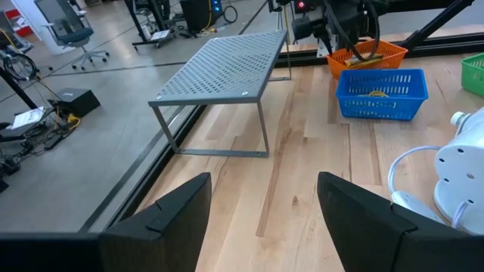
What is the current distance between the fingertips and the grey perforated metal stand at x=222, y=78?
383mm
